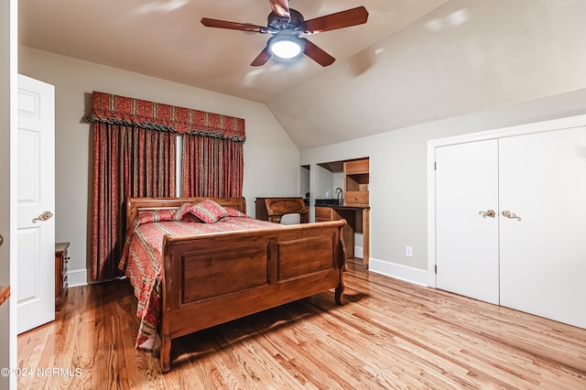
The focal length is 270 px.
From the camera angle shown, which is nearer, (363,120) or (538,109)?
(538,109)

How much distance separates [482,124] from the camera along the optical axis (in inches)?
114

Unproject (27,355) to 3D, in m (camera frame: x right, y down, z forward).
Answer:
(-1.81, 1.10, 1.84)

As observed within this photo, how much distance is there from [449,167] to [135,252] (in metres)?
3.56

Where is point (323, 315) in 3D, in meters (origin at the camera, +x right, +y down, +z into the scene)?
(0.29, 1.13, 2.53)

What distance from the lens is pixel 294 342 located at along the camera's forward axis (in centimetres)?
205

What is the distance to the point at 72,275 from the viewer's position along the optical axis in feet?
10.7

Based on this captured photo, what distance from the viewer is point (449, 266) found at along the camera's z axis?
125 inches

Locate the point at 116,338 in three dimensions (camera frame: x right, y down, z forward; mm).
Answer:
(-1369, 1113, 2086)

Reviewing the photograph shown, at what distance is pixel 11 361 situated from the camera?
0.94 meters

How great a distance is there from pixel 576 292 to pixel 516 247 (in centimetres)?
53

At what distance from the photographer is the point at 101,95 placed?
3301 millimetres

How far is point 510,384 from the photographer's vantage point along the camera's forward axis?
161 cm

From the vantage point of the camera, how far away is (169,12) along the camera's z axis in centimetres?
240

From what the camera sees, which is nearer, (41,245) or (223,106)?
(41,245)

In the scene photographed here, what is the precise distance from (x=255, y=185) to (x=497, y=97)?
3577 millimetres

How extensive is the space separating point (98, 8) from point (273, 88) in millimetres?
2273

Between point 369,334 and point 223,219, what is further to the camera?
point 223,219

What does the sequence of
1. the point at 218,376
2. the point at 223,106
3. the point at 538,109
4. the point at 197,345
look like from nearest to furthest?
the point at 218,376 → the point at 197,345 → the point at 538,109 → the point at 223,106

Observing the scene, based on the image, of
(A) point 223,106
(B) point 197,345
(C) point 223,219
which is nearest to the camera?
(B) point 197,345

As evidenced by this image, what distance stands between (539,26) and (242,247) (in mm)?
2911

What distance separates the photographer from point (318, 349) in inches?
77.4

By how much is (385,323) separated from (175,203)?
302 centimetres
